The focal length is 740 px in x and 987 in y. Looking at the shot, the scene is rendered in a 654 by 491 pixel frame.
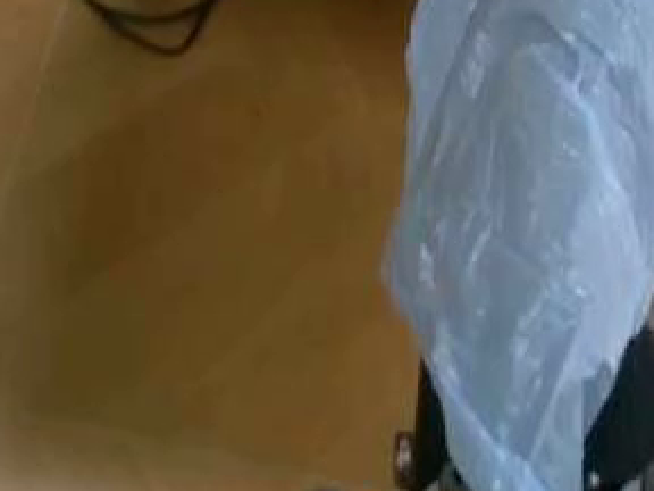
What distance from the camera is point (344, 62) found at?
3.445ft

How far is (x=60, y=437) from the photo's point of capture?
87.1 cm

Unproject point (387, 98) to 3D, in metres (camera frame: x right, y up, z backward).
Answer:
(0.087, 0.151, -1.033)

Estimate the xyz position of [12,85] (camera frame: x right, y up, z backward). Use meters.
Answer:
(-0.375, 0.145, -1.002)

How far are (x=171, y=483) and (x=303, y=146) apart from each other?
358 millimetres

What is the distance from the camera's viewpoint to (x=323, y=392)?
90.4 cm

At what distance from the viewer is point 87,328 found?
2.993 feet

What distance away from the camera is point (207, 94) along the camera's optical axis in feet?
3.343

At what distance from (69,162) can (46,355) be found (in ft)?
0.605

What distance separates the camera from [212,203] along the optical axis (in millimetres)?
970

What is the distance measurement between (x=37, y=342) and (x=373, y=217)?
0.405 m

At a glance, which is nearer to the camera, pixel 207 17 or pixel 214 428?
pixel 214 428

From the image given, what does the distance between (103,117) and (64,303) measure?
188 millimetres

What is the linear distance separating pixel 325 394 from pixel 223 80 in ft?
1.137

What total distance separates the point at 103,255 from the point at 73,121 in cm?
14.1

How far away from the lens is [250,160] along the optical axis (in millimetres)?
994

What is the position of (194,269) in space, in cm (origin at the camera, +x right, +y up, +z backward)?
(-15.4, -2.3, -94.3)

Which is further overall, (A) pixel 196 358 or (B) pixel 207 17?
(B) pixel 207 17

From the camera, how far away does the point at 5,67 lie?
3.309ft

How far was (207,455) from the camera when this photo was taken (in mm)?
874
